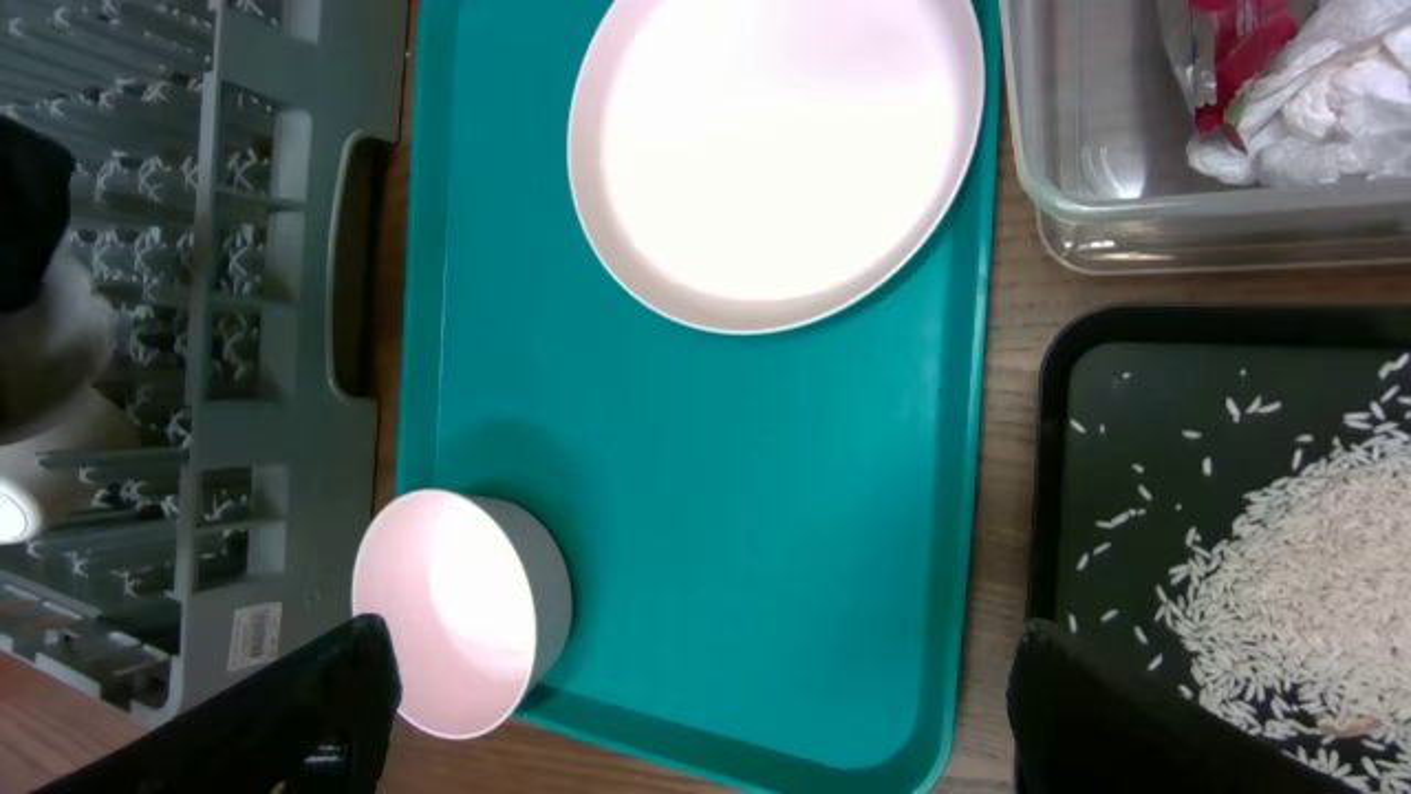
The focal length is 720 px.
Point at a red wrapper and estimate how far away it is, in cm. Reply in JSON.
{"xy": [1229, 40], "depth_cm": 19.9}
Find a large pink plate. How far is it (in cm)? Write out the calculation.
Location: (774, 153)
Edge pixels: (569, 167), (966, 167)
Size in pixels = 966 − 569 = 397 px
Physical size ≈ 18.0 cm
Distance = focal length × physical size ÷ size in pixels = 720 × 18.0 ÷ 397 = 32.6 cm
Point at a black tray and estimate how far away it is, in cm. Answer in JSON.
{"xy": [1063, 442], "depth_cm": 27.1}
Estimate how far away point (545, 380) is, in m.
0.376
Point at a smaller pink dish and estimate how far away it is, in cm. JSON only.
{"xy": [453, 614], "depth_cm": 38.8}
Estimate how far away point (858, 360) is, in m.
0.305
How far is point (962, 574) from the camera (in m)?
0.278
